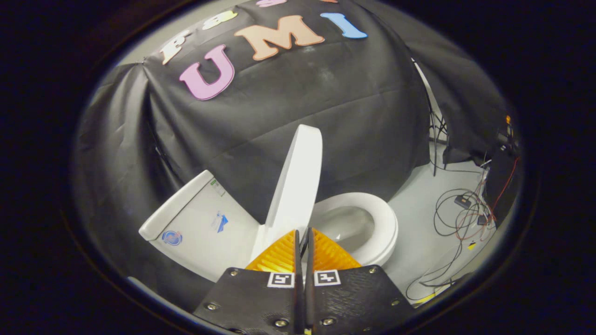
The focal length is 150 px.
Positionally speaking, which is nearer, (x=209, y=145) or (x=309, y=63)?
(x=309, y=63)

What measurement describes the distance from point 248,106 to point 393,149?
687 millimetres

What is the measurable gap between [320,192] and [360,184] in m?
0.201

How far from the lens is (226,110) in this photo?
56.4 centimetres

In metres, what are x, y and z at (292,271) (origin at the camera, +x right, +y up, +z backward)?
(-0.006, -0.069, -0.076)

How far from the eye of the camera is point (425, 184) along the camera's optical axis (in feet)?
1.601

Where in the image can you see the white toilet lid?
(298,181)

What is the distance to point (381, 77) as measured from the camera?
18.71 inches

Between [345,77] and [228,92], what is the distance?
20.05 inches

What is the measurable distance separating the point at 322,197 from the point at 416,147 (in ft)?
1.934

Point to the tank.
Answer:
[200, 224]

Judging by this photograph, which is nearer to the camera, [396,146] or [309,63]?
[309,63]

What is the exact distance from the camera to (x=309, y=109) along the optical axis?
0.568 m

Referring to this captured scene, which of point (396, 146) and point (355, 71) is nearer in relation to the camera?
point (355, 71)

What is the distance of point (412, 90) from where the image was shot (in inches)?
19.39

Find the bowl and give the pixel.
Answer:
(347,224)

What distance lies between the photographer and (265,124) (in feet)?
1.953

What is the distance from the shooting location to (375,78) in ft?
1.578

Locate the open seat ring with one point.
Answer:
(375, 234)

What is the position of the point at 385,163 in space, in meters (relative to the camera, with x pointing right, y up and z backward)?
(0.400, 0.056, -0.657)

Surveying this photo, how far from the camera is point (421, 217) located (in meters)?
0.370
